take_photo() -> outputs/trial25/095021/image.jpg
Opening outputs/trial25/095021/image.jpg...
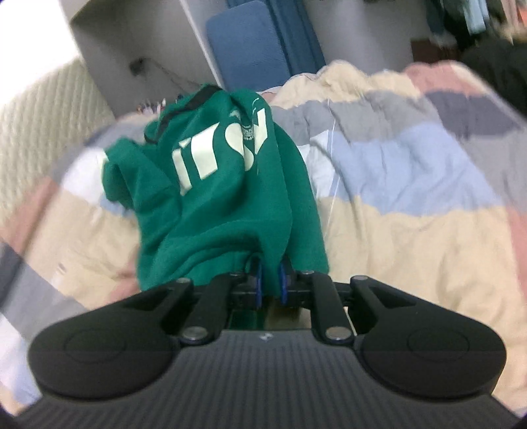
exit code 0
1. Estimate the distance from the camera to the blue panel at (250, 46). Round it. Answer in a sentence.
The camera is 117cm from the blue panel at (250, 46).
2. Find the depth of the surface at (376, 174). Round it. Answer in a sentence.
It's roughly 32cm from the lens.
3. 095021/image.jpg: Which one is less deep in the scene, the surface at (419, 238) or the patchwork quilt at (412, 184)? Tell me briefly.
Should be the surface at (419, 238).
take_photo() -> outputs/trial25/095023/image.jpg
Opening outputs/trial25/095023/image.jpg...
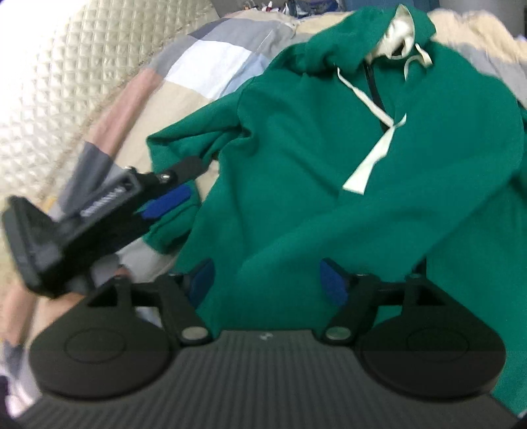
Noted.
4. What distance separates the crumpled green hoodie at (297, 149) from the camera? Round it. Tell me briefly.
Depth: 33cm.
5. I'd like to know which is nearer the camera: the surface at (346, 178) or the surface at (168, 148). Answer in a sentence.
The surface at (346, 178) sits closer.
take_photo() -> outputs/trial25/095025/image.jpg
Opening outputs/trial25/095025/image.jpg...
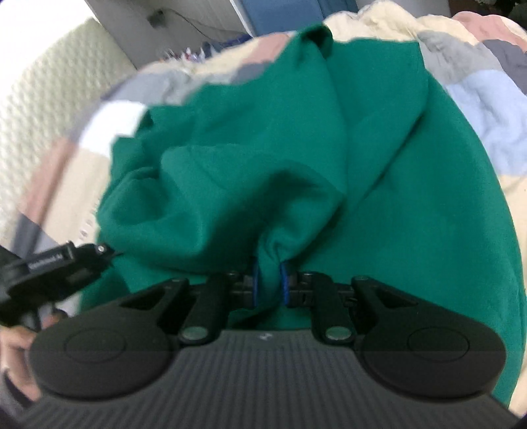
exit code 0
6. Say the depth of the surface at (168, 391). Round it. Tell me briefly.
Depth: 4cm.
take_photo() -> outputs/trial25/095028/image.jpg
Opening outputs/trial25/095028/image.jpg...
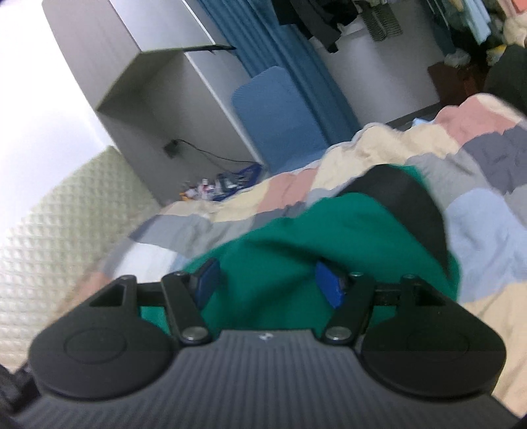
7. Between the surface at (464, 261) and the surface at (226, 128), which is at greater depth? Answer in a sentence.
I think the surface at (226, 128).
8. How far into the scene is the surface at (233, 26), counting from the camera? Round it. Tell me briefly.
183cm from the camera.
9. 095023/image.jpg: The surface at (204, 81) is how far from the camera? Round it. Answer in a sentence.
The depth is 56cm.
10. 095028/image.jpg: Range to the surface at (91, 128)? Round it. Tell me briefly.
104cm or so.
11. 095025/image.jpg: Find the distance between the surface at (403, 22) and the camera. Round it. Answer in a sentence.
I'd say 33cm.
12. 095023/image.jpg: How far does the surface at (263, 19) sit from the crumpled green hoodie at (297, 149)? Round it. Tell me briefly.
Best guess: 62cm.
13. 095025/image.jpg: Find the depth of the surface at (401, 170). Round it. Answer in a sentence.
It's roughly 18cm from the lens.
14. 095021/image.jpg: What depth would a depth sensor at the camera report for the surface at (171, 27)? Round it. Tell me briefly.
About 108cm from the camera.
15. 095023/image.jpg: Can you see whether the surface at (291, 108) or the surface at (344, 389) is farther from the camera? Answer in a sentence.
The surface at (291, 108) is the farther one.
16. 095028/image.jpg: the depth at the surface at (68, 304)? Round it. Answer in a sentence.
The camera is 61cm from the surface at (68, 304).
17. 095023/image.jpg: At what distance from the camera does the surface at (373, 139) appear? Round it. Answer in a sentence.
It's roughly 32cm from the lens.
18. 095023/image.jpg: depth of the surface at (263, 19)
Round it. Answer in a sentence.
It's roughly 63cm from the lens.
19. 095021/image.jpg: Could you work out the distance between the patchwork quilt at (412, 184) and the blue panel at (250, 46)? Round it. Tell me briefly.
roughly 129cm
